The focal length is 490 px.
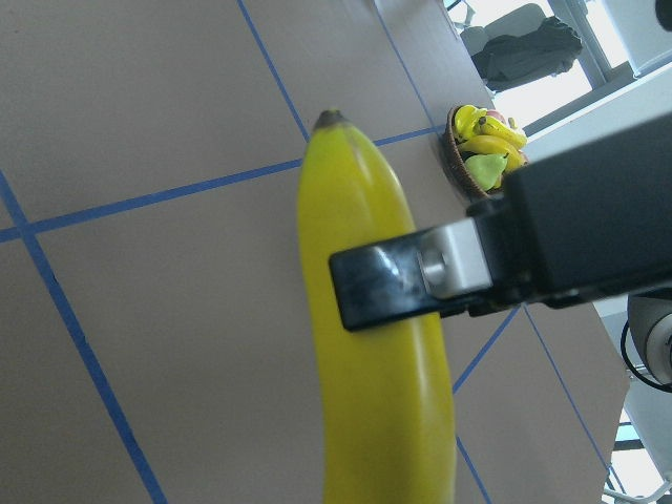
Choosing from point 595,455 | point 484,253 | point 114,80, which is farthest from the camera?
point 595,455

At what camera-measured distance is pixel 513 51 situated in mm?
2097

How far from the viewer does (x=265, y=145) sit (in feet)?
2.071

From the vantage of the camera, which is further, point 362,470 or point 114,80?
point 114,80

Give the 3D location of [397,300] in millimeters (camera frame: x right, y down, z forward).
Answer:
(15, 12, 123)

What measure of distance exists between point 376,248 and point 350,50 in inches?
32.38

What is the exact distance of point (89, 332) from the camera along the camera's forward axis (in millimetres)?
405

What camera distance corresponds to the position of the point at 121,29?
0.533 metres

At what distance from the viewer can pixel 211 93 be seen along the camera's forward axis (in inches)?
23.43

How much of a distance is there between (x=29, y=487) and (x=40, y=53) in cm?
37.9

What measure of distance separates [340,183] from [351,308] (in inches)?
1.52

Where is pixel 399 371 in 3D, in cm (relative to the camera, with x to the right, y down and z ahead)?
(1.7, 3.2, 13.3)

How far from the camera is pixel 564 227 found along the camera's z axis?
10.7 centimetres

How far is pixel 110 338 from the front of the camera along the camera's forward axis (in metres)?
0.415

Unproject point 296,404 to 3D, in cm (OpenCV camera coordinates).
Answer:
(-4.2, 16.3, 52.6)

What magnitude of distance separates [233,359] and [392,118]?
22.53 inches

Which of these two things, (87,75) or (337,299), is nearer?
(337,299)

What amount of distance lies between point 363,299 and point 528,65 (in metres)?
2.256

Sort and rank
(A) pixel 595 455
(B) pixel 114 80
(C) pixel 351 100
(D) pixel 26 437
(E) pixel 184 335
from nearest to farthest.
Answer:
1. (D) pixel 26 437
2. (E) pixel 184 335
3. (B) pixel 114 80
4. (C) pixel 351 100
5. (A) pixel 595 455

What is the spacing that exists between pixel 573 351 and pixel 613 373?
0.236 metres

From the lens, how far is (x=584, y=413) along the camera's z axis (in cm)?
103.5

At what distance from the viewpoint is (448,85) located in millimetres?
1132

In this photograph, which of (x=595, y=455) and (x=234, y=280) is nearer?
(x=234, y=280)
